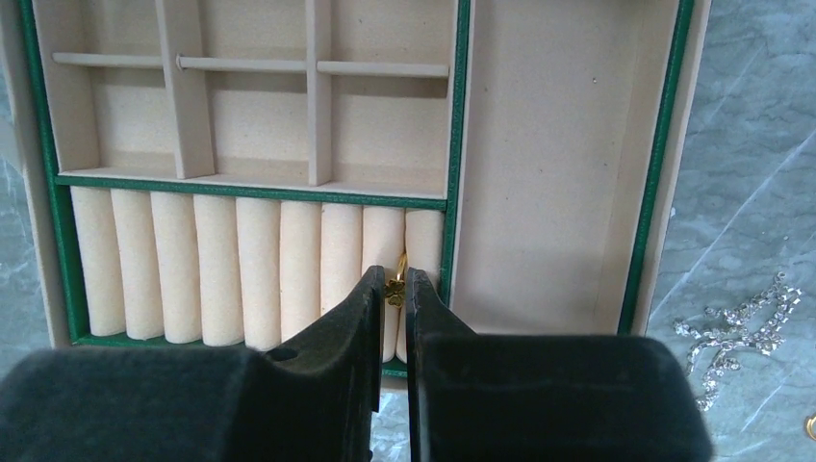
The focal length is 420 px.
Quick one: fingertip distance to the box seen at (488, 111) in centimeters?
I estimate 6.9 centimetres.

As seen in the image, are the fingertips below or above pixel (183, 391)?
The fingertips appear above pixel (183, 391) in the image.

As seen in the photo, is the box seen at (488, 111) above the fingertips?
Yes.

